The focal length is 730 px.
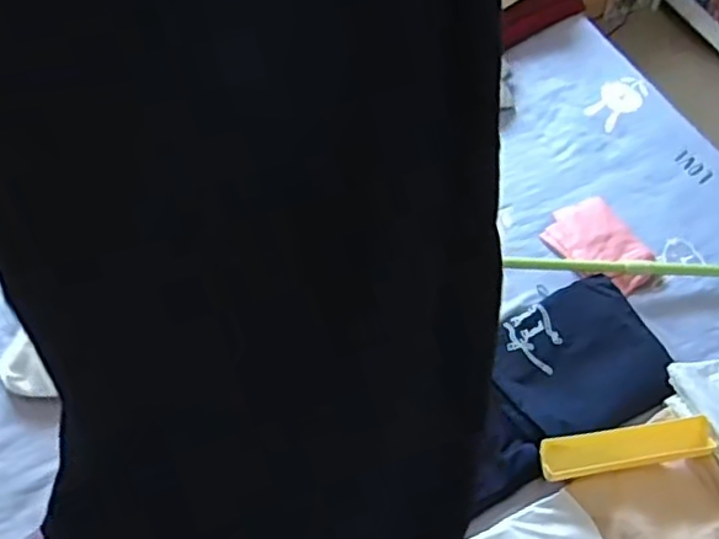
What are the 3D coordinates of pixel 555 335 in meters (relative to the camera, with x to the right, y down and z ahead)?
(0.320, 0.105, 1.132)

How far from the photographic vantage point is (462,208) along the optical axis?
0.355 meters

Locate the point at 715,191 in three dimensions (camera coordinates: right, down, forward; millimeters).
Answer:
(686, -151, 1334)

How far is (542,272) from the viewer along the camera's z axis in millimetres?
1235

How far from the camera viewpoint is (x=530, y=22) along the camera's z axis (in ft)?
5.310

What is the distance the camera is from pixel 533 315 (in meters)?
1.143

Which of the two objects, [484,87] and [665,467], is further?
[665,467]

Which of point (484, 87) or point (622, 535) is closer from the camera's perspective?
point (484, 87)

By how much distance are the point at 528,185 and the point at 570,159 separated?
0.329 ft

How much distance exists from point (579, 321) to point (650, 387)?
0.155 meters

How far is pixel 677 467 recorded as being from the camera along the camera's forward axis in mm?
1011

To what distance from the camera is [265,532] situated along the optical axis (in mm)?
393

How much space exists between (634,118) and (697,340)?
1.601 feet

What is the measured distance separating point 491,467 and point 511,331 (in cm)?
21.7

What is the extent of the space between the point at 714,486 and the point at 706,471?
25 millimetres

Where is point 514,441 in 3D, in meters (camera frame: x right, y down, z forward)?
(0.238, 0.260, 1.061)

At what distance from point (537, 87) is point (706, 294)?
0.551 meters

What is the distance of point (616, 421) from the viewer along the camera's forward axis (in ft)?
3.463

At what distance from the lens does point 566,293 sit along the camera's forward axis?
116.6 cm

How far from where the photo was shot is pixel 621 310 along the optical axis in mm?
1161
